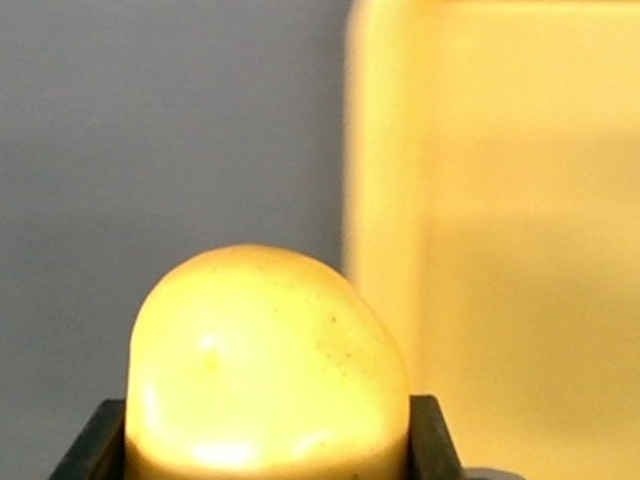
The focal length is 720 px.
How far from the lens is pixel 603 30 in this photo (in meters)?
0.26

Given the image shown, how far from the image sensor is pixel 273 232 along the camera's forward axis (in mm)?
310

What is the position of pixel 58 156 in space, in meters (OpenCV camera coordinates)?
(-0.115, -0.037, 0.314)

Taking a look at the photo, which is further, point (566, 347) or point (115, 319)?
point (115, 319)

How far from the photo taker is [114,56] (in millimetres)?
296

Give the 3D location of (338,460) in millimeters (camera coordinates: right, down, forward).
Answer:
(3, 40, 133)

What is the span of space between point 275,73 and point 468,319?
12.9cm

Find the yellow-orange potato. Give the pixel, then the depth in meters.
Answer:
(258, 406), 0.135 meters

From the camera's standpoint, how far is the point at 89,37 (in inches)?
11.61

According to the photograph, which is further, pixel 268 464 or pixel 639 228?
pixel 639 228

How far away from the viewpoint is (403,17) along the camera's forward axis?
0.25 metres

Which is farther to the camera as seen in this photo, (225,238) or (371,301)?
(225,238)

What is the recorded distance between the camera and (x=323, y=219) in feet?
1.00

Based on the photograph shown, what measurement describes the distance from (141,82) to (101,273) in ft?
0.30

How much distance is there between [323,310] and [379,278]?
0.13 metres

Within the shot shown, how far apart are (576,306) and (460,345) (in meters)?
0.05

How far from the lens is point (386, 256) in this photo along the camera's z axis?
0.28m

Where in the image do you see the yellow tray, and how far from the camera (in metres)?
[370,110], 0.257 metres

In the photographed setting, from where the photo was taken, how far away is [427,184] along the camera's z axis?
288mm
